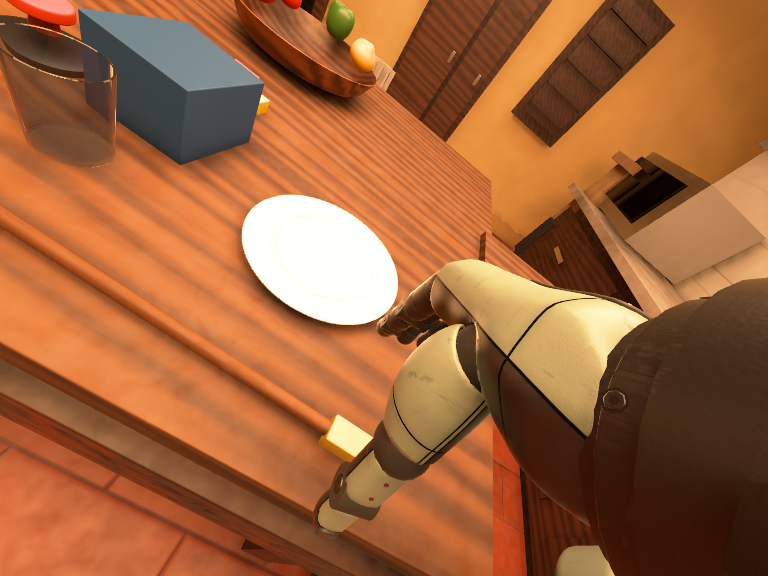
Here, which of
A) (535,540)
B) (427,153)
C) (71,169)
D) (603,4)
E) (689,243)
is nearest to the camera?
(71,169)

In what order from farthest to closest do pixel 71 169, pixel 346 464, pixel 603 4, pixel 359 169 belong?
pixel 603 4, pixel 359 169, pixel 71 169, pixel 346 464

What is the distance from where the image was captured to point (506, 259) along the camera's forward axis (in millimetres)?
841

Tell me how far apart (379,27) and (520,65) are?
1.347 metres

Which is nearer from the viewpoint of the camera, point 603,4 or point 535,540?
point 535,540

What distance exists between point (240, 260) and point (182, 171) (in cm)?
16.8

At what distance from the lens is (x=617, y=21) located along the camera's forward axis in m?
2.226

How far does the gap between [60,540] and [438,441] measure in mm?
1124

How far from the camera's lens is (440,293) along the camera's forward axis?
0.396 feet

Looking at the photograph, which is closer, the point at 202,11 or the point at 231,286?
the point at 231,286

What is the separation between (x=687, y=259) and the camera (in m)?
1.980

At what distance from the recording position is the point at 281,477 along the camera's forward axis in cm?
27.4

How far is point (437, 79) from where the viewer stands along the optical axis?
2743mm

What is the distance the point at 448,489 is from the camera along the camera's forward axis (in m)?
0.358

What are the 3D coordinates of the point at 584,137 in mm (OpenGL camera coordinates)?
(1920, 1441, -2798)

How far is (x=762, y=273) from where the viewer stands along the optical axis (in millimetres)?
1737

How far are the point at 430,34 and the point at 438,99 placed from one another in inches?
19.48

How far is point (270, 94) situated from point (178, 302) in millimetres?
617

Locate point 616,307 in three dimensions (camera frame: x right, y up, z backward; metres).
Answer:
(0.052, -0.004, -0.066)

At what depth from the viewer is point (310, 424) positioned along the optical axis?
0.987ft

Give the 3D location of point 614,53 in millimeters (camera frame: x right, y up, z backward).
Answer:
(1838, 1870, -2330)

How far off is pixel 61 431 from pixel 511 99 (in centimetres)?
350.8

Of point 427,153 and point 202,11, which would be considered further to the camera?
point 427,153
